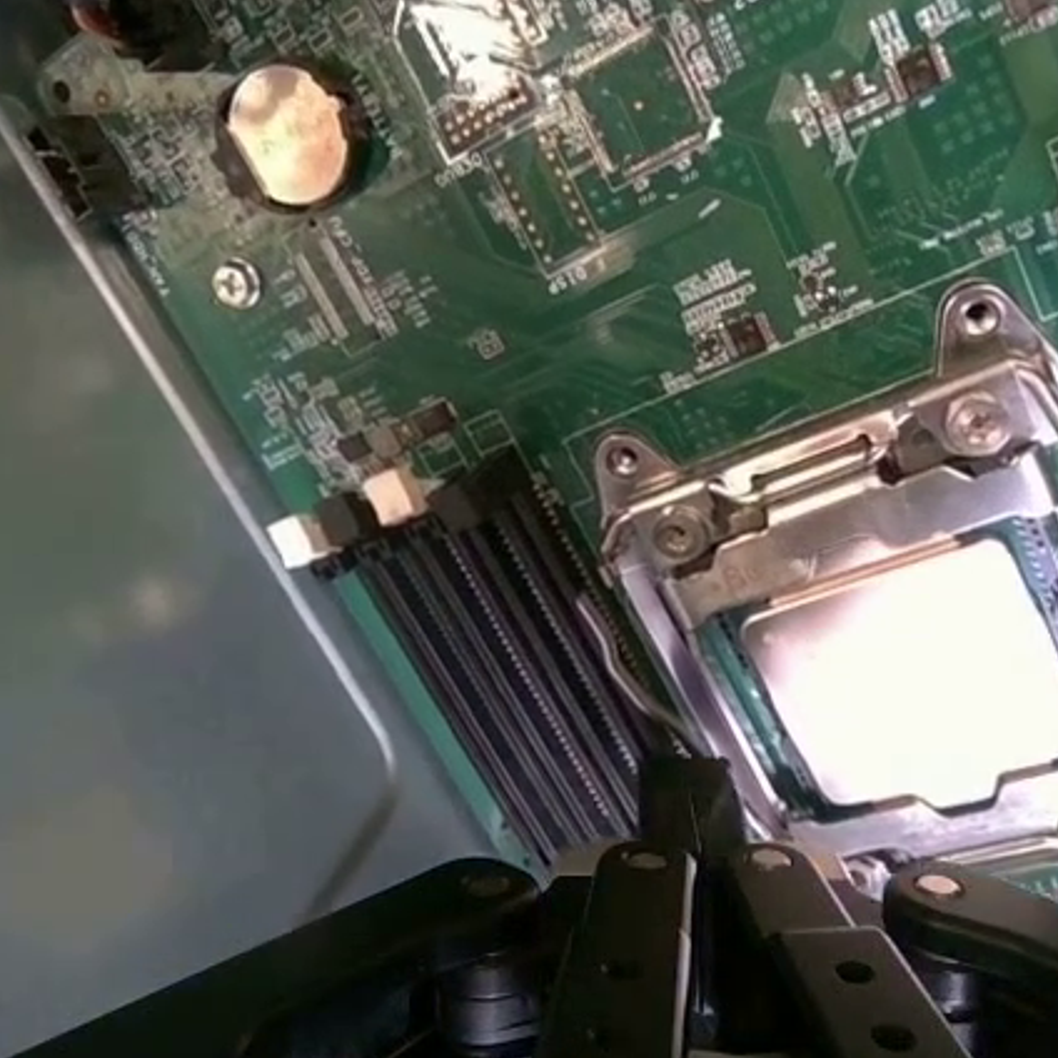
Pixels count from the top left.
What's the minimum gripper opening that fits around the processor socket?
0.042 m.
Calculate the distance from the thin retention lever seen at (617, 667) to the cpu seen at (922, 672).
0.050 m.
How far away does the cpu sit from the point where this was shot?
0.147 m.
